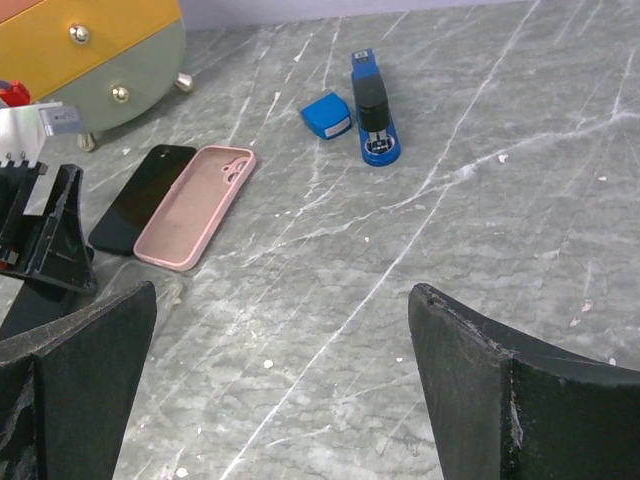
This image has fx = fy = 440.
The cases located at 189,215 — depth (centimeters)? 43.8 centimeters
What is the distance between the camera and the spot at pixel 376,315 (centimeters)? 33.2 centimeters
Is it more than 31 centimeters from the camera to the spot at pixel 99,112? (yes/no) yes
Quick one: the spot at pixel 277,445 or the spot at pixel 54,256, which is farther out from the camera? the spot at pixel 54,256
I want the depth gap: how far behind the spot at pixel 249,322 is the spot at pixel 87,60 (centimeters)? 12.0 centimeters
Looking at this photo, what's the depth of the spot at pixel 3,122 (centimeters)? 35.5 centimeters
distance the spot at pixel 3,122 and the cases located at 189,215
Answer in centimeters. 17.8 centimeters
